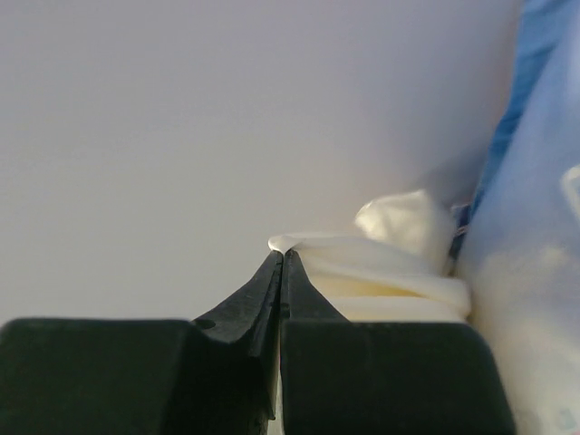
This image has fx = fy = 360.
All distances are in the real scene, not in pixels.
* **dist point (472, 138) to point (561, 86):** 15.1 cm
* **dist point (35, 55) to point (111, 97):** 4.4 cm
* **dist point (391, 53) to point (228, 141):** 13.7 cm
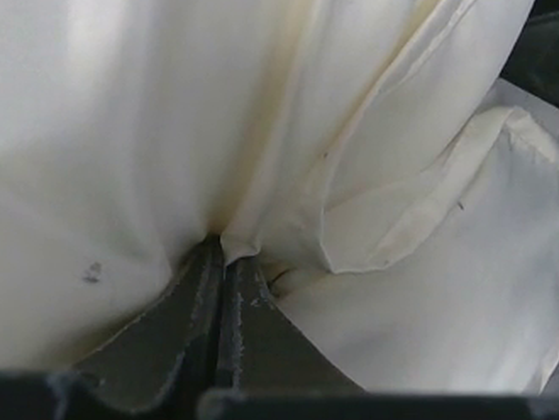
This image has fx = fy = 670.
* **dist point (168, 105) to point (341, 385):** 6.5 cm
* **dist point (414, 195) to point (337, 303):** 2.9 cm
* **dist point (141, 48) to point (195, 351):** 5.8 cm
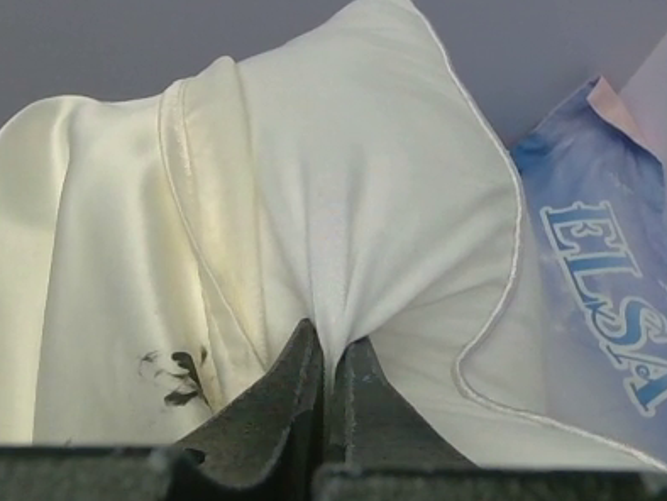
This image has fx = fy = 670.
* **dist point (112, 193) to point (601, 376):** 49.2 cm
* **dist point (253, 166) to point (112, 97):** 46.4 cm
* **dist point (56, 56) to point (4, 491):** 57.1 cm
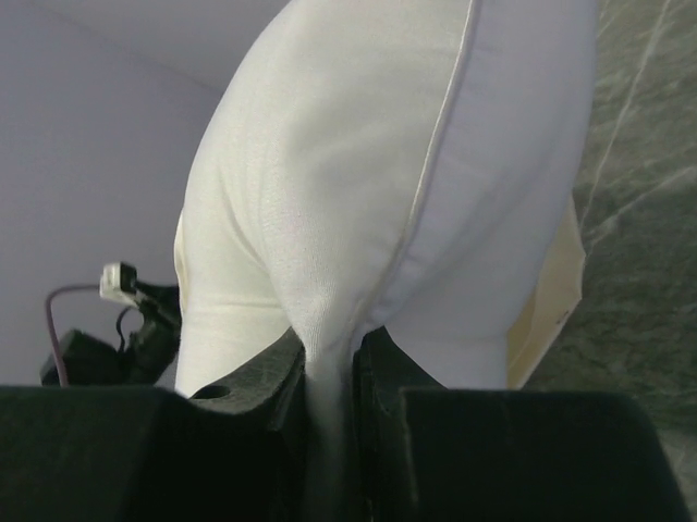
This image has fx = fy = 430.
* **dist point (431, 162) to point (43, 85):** 88.0 cm
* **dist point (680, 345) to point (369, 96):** 37.2 cm
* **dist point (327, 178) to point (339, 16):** 6.7 cm
